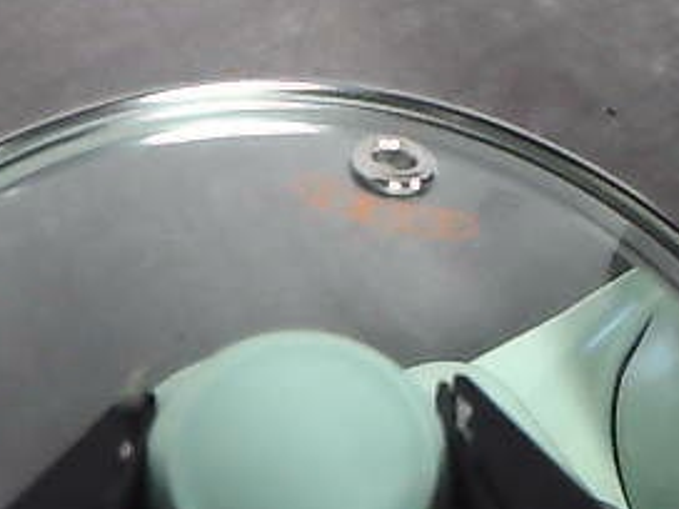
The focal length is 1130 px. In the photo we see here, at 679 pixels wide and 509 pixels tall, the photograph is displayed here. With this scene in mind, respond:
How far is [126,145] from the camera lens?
0.562 ft

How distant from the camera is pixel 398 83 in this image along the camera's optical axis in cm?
52.4

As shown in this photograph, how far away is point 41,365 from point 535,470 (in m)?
0.08

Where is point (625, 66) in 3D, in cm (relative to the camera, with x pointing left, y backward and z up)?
(-13.5, -53.6, 8.9)

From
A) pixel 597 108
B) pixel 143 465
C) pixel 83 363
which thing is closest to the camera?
pixel 143 465

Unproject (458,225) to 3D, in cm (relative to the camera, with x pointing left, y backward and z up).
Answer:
(-1.8, -17.2, 0.4)

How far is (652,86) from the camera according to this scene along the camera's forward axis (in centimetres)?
53.0

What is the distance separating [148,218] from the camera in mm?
168

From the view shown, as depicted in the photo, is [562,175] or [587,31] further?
[587,31]

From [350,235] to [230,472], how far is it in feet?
0.23

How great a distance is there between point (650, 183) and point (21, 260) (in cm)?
38.5

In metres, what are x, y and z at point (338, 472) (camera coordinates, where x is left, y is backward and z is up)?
(0.000, -0.104, -0.020)

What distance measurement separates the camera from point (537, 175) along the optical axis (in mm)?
175

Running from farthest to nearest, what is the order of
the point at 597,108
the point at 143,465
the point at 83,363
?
1. the point at 597,108
2. the point at 83,363
3. the point at 143,465

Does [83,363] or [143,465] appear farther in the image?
[83,363]

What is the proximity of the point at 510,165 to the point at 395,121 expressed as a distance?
0.02 m

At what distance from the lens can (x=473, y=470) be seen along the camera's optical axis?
10.1cm

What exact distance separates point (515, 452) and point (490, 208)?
75 millimetres

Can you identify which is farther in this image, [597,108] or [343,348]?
[597,108]

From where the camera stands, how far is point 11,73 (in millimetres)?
518

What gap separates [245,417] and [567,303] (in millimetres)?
76

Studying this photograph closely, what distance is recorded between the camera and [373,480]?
0.10 m

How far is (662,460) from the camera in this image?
167mm
